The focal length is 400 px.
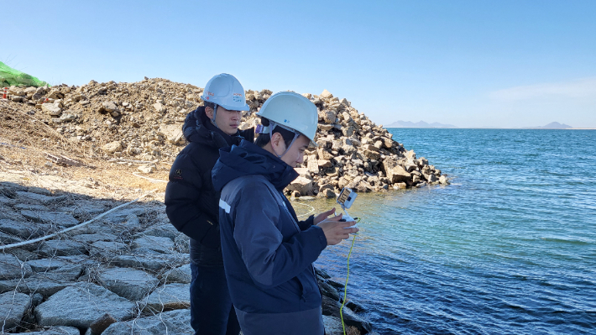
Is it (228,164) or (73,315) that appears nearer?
(228,164)

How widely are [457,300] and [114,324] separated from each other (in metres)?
4.81

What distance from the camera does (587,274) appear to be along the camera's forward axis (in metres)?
7.31

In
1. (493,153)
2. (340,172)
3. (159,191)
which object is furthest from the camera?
(493,153)

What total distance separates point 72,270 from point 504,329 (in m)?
5.28

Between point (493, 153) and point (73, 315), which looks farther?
point (493, 153)

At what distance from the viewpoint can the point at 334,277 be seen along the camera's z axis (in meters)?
6.73

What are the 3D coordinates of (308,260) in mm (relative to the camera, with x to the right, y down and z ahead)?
(41, 360, 1546)

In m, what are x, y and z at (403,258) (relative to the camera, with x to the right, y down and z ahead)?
(2.06, 1.77, 7.82)

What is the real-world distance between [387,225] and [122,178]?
24.4 feet

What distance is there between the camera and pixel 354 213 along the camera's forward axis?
11062 mm

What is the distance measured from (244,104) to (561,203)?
50.9ft

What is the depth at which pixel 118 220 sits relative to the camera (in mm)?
6965

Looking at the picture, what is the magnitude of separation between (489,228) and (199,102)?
47.3 ft

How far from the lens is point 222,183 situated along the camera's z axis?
1.64m

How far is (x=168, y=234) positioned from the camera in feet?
21.2

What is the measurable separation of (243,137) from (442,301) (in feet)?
15.1

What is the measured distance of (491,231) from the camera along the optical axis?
409 inches

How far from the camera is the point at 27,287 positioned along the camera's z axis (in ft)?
12.4

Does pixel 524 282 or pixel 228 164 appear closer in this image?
pixel 228 164

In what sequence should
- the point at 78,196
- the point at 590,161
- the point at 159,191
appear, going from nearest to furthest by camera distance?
the point at 78,196, the point at 159,191, the point at 590,161

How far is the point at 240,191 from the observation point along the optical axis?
5.06 feet

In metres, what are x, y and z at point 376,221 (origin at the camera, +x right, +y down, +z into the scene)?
(2.08, 1.43, 10.62)
